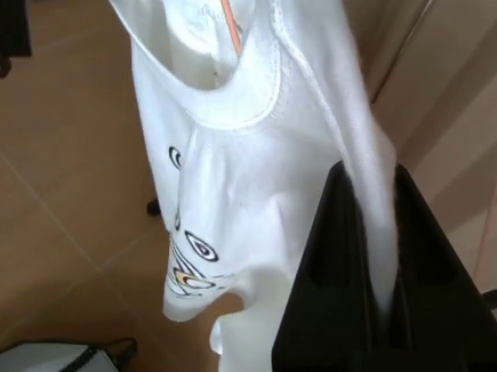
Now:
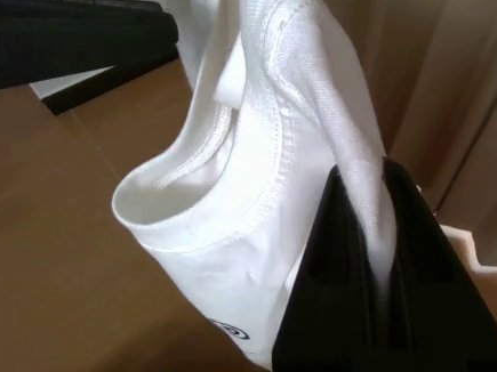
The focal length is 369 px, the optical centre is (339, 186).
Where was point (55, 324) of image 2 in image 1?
out of view
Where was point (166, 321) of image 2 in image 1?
[42, 282]
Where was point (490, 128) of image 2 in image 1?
[381, 101]
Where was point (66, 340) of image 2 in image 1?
out of view
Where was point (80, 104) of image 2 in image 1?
out of view
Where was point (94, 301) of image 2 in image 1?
out of view
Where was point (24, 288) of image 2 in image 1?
out of view
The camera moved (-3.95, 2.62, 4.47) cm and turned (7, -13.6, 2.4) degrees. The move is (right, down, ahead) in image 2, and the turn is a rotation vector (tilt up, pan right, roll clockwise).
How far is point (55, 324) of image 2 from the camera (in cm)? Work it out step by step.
Same point in image 1: out of view, so can't triangulate
Estimated depth ~ 101.0 cm
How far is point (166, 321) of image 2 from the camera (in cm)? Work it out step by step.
Same point in image 1: (42, 282)
Lens distortion: too large to triangulate
Estimated depth ~ 104.6 cm
